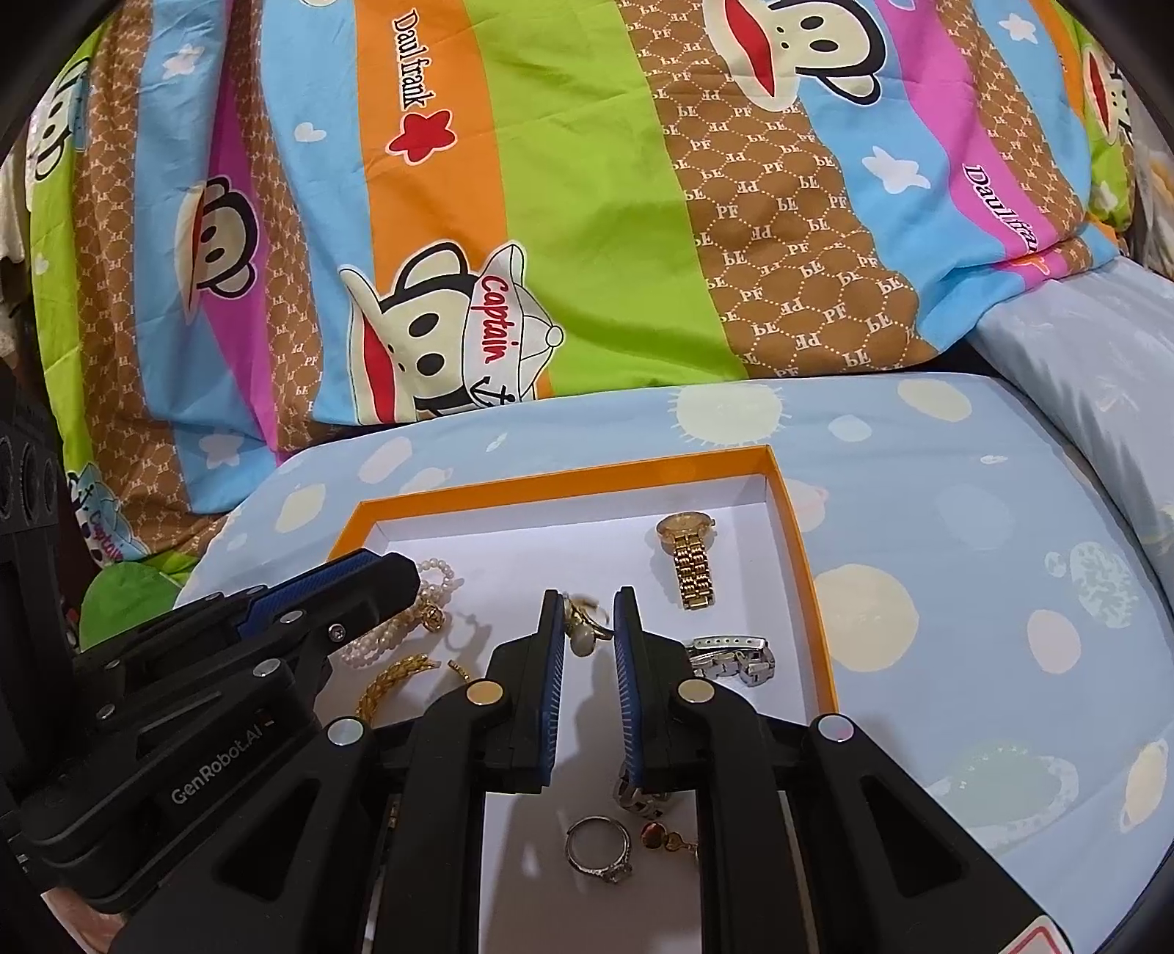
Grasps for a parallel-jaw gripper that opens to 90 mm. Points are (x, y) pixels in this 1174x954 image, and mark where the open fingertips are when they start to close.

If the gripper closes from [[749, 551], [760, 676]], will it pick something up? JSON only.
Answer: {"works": false, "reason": "finger_hits_object"}

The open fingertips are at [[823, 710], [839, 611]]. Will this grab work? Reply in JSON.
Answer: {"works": false, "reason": "misses"}

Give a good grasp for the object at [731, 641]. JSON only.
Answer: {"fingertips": [[724, 738], [742, 597]]}

